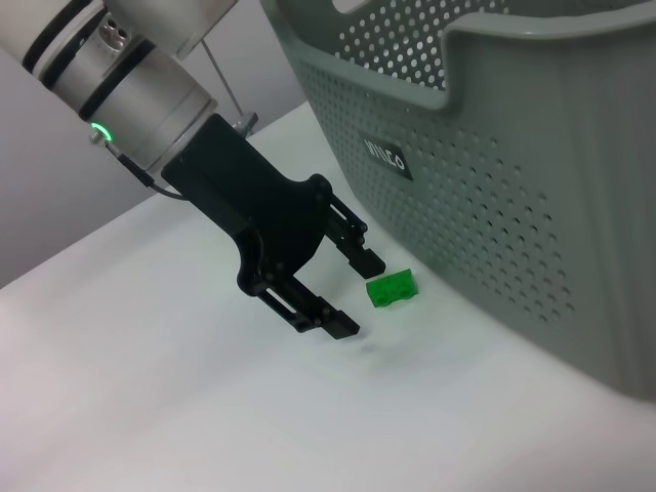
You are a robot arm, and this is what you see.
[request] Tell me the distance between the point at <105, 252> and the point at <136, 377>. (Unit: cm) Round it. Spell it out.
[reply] twenty-three centimetres
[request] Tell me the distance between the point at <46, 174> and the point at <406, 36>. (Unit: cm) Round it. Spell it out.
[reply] forty-seven centimetres
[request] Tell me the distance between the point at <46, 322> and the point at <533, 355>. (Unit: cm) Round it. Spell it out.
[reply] forty-five centimetres
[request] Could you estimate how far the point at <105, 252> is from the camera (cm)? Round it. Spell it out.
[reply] sixty-five centimetres
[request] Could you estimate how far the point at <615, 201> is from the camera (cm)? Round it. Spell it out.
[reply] twenty centimetres
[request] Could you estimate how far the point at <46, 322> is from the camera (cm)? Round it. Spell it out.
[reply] fifty-eight centimetres
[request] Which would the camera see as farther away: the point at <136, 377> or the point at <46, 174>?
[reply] the point at <46, 174>
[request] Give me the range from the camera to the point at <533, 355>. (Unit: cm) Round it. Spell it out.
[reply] thirty-three centimetres
